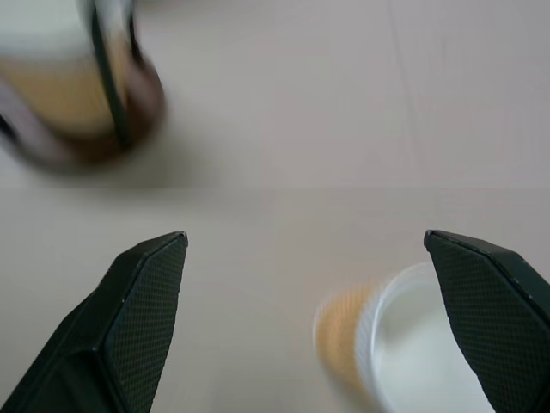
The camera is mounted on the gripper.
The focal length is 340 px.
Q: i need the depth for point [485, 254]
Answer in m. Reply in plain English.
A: Point [485, 254] is at a depth of 0.076 metres.
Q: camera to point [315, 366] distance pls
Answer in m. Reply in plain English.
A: The camera sees point [315, 366] at a depth of 0.211 metres.
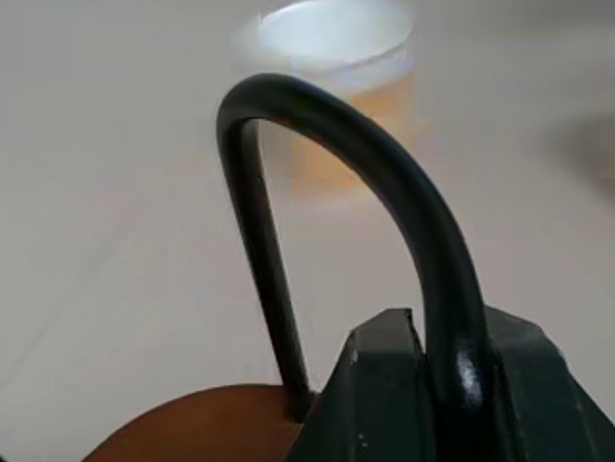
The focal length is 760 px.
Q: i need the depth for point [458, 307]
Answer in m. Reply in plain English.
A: Point [458, 307] is at a depth of 0.074 metres.
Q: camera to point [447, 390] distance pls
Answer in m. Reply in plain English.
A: The camera sees point [447, 390] at a depth of 0.071 metres.
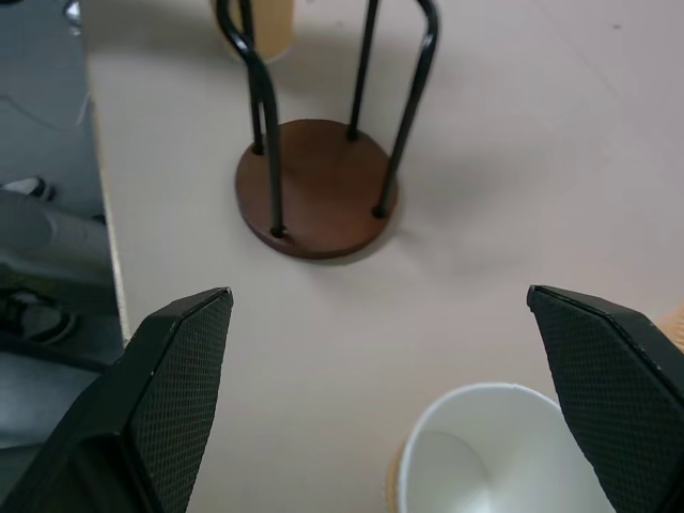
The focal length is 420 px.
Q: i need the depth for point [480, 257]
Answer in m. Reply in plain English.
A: Point [480, 257] is at a depth of 0.267 metres.
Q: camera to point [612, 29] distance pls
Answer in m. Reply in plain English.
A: The camera sees point [612, 29] at a depth of 0.387 metres.
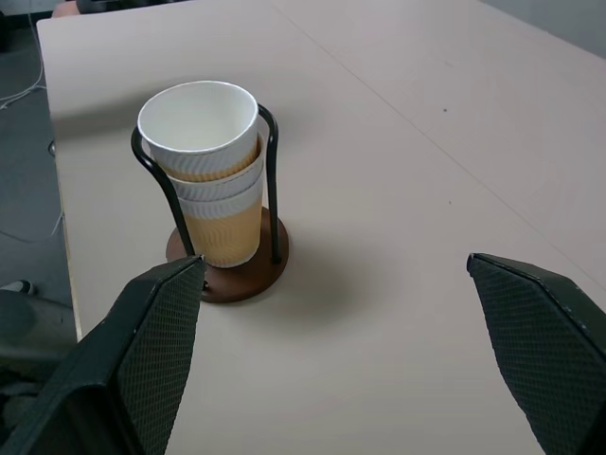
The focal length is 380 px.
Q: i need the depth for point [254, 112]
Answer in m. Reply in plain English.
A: Point [254, 112] is at a depth of 0.218 metres.
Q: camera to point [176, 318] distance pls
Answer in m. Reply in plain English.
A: The camera sees point [176, 318] at a depth of 0.081 metres.
